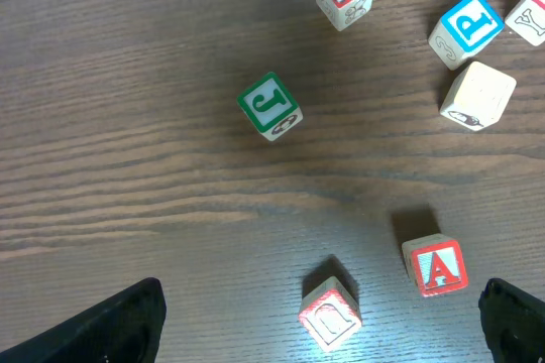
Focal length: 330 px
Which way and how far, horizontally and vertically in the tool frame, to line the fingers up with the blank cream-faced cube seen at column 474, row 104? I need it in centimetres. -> The in-plane displacement from the gripper axis to the blank cream-faced cube seen at column 474, row 104 amounts to 9.7 cm right and 2.7 cm up.
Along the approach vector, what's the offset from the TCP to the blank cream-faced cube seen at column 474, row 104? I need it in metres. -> 0.133 m from the fingertips.
